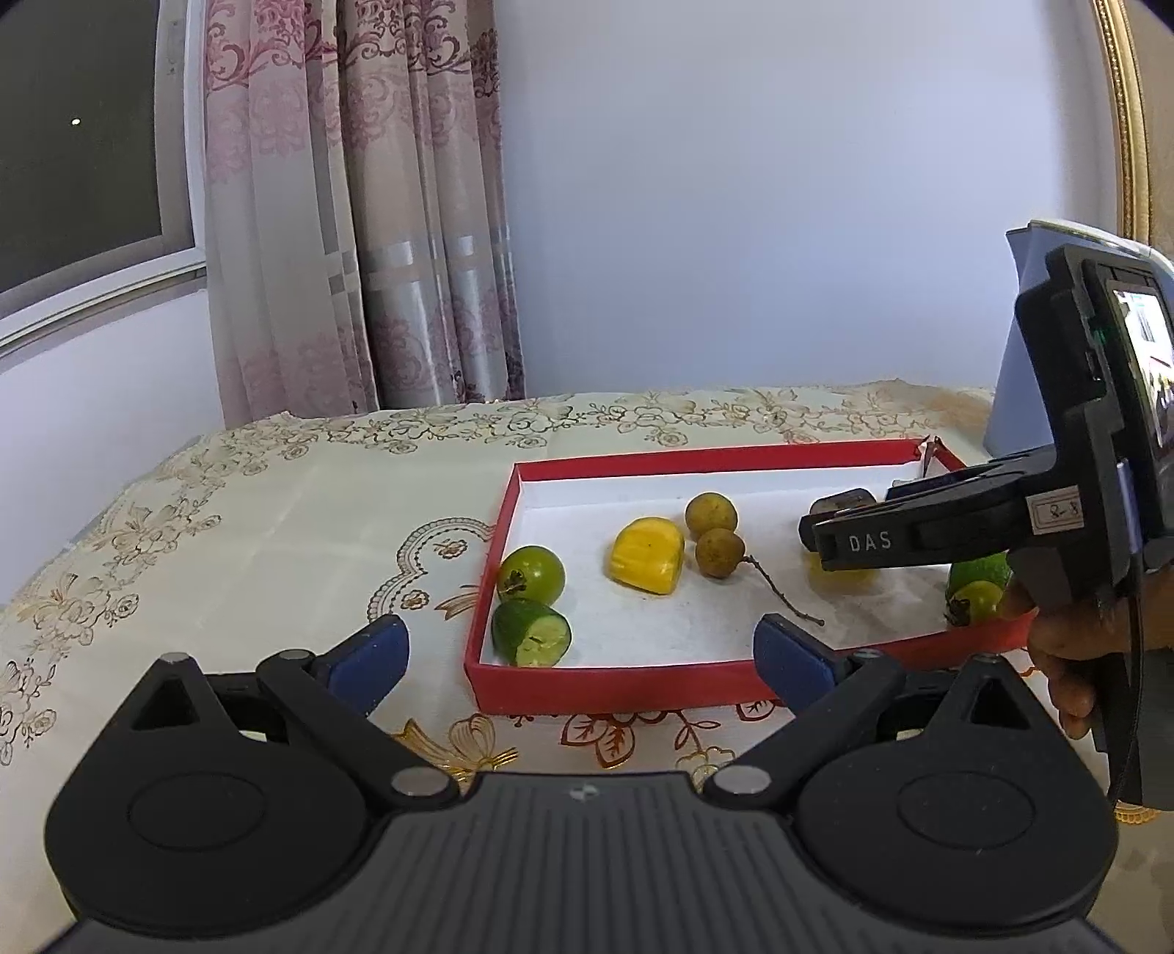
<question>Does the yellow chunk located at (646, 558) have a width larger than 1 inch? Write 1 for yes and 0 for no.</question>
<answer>1</answer>
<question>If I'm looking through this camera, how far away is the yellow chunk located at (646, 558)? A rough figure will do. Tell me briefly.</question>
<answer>I'd say 11 inches.</answer>
